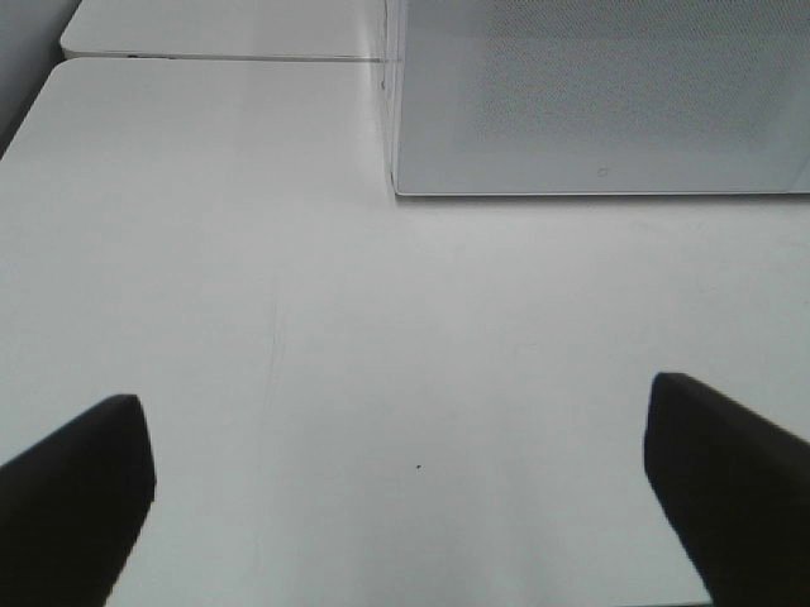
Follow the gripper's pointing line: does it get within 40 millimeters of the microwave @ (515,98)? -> No
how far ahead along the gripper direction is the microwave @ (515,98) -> Approx. 35.1 centimeters
